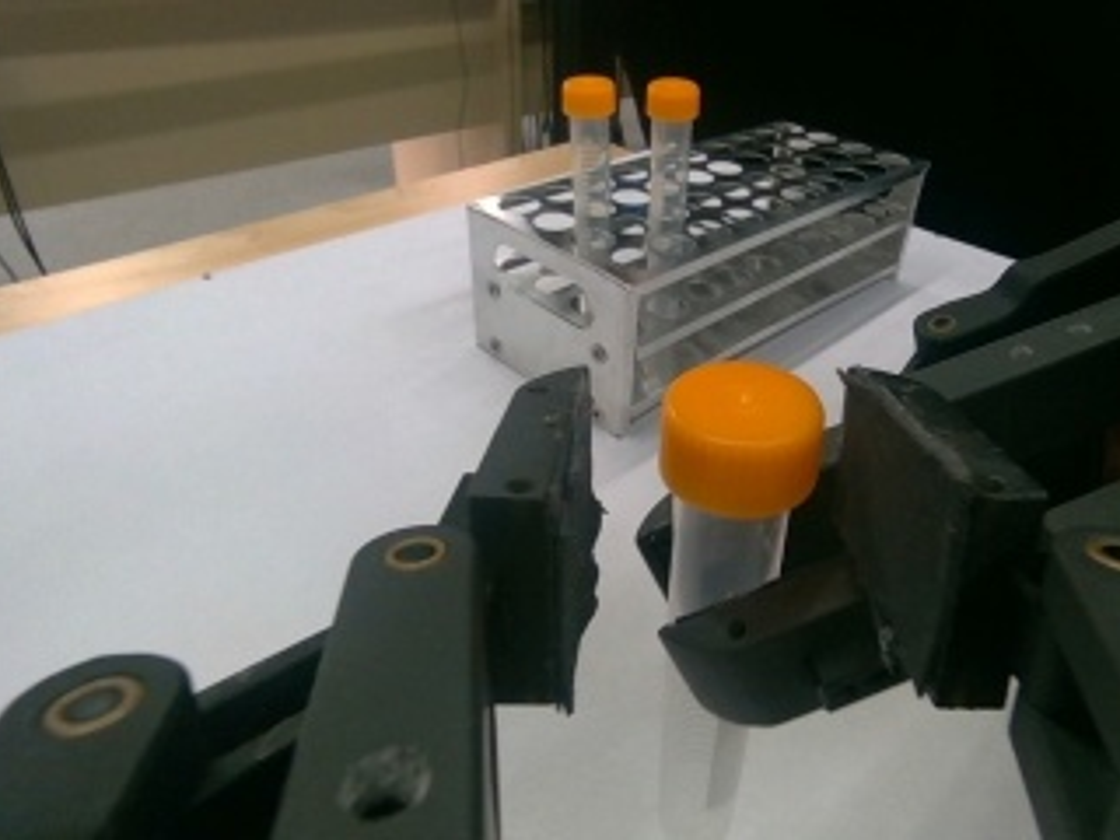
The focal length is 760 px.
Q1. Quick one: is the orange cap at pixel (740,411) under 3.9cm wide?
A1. yes

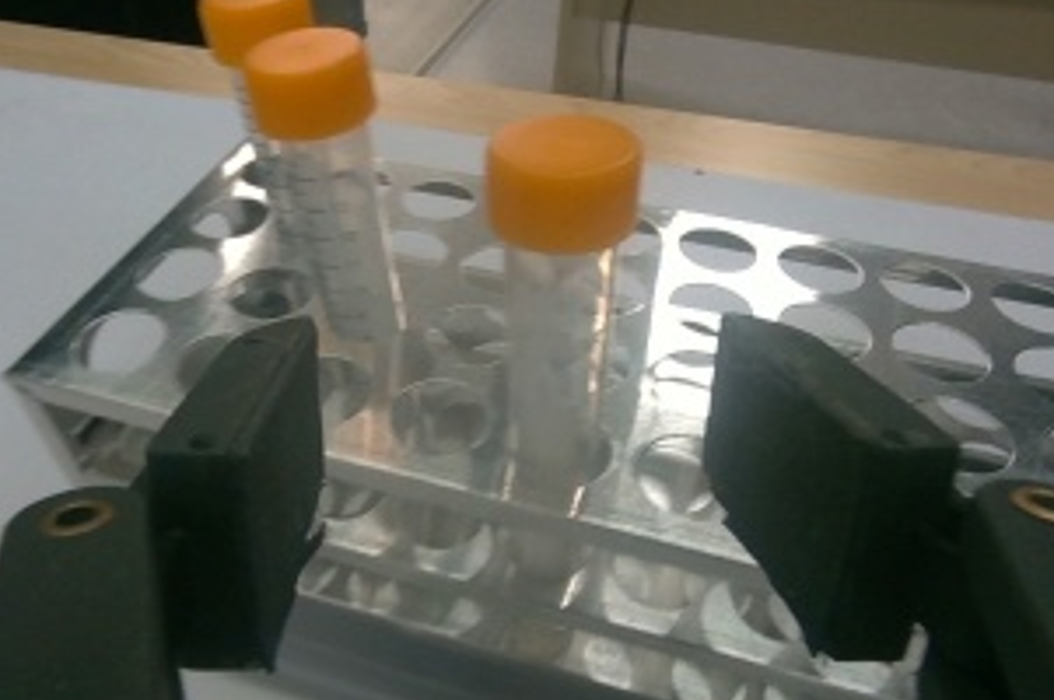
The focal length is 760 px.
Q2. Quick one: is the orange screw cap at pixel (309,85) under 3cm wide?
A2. yes

